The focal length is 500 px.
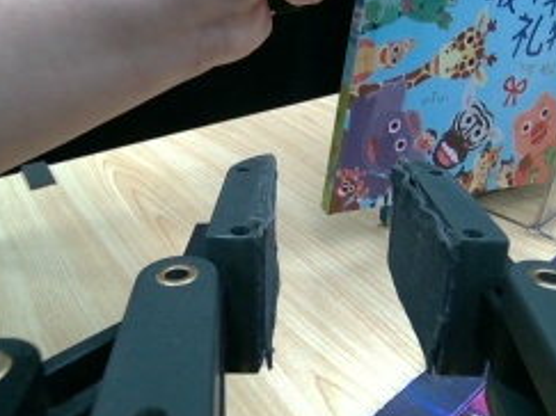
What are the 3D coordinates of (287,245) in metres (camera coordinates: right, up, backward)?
(0.007, -0.026, -0.356)

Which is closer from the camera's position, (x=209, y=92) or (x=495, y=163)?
(x=495, y=163)

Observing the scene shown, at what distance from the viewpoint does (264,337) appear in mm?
83

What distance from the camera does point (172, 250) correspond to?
0.350m

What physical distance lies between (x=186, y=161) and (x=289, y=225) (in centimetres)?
14.2

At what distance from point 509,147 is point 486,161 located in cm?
2.3

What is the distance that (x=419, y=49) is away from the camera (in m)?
0.288

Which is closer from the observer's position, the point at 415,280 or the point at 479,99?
the point at 415,280

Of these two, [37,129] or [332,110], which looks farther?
[332,110]

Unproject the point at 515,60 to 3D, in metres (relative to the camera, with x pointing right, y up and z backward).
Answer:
(0.162, 0.101, -0.328)

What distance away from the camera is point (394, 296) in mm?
313

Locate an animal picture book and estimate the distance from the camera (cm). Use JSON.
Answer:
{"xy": [497, 35], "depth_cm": 31.0}

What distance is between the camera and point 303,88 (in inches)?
56.88

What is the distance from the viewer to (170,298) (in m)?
0.066

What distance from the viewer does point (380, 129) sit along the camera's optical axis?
0.999ft

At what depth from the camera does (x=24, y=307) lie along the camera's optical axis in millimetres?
303

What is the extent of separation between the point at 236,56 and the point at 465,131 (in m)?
0.189

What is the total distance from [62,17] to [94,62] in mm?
19
